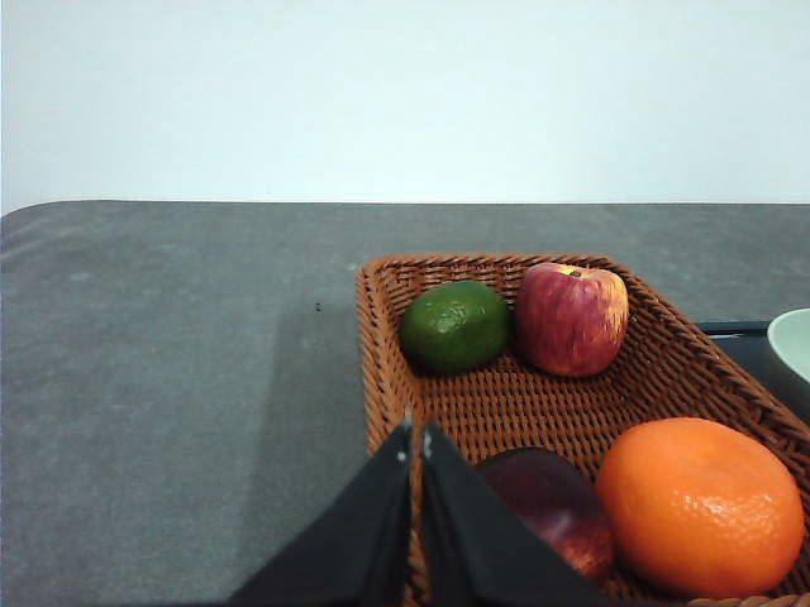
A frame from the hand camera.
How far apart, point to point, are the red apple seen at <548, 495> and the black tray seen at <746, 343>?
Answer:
Looks like 315 millimeters.
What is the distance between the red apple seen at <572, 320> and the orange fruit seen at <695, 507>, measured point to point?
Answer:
approx 147 millimeters
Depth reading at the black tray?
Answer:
The black tray sits about 446 millimeters away.
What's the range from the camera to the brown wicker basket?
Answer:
Maybe 341 millimeters.
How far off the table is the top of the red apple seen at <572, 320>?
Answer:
It reaches 80 millimeters.
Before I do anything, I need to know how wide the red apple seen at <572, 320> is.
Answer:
67 millimeters, roughly.
